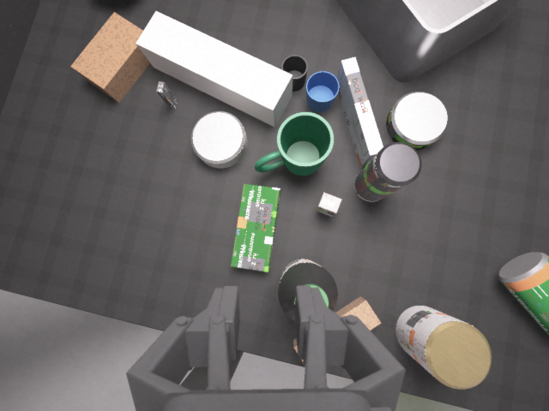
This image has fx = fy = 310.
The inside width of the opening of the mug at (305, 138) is 68 millimeters.
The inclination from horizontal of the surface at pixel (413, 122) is 0°.
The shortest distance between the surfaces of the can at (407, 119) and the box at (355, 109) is 35 millimeters.
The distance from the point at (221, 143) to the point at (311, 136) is 139 millimeters.
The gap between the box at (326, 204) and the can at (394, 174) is 35 millimeters.
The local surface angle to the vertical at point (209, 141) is 90°.
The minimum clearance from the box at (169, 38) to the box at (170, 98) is 32 millimeters.
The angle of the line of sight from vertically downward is 8°.
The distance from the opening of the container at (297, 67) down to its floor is 39 millimeters.
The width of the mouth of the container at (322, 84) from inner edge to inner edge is 47 millimeters.
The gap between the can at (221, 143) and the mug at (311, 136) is 38 millimeters.
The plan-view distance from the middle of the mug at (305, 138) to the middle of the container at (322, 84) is 104 millimeters.
